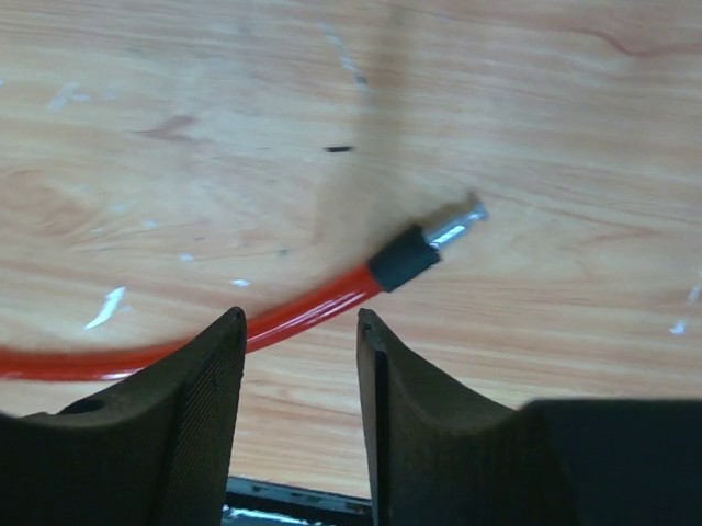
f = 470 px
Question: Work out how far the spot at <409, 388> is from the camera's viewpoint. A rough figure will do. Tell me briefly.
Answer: Close to 3 in.

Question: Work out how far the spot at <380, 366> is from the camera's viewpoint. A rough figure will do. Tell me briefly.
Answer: Close to 4 in.

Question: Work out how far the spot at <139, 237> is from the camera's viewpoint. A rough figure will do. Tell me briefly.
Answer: Close to 8 in.

